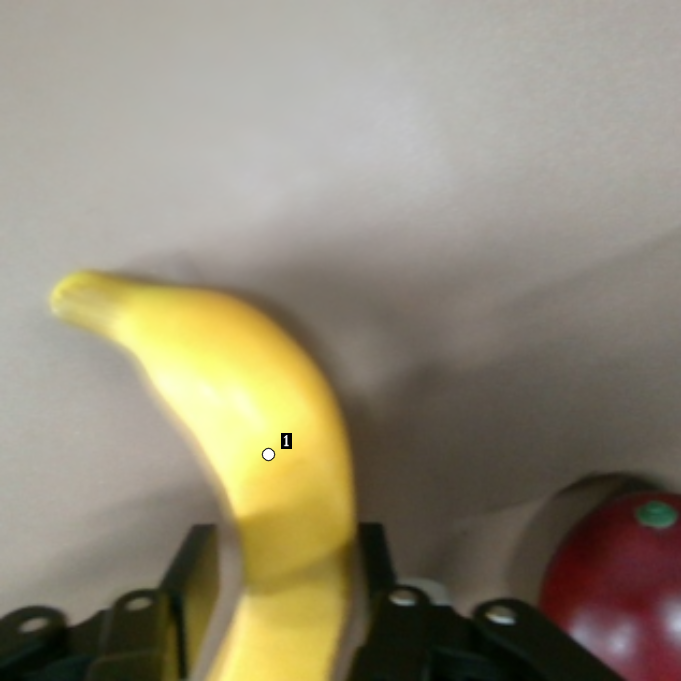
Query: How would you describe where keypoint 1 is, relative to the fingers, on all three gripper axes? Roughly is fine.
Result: 0.00 metres to the left, 0.03 metres up, 0.01 metres back
